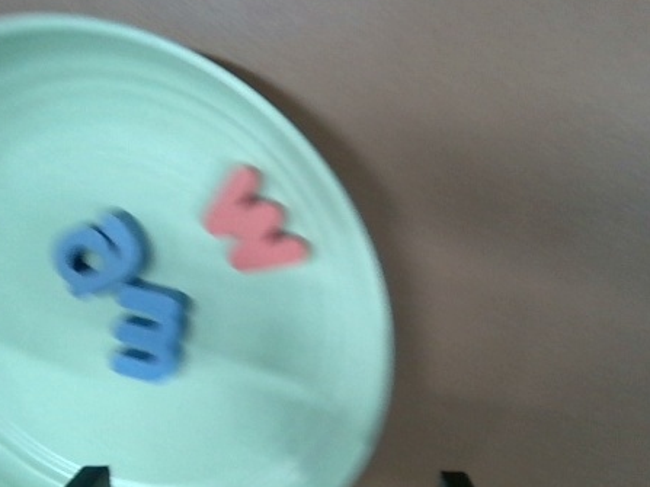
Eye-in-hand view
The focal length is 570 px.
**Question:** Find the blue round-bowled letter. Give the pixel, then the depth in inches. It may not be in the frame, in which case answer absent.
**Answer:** <102, 253>, 8 inches

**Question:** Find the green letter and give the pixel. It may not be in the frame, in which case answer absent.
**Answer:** absent

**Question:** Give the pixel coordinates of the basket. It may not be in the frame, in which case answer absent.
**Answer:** absent

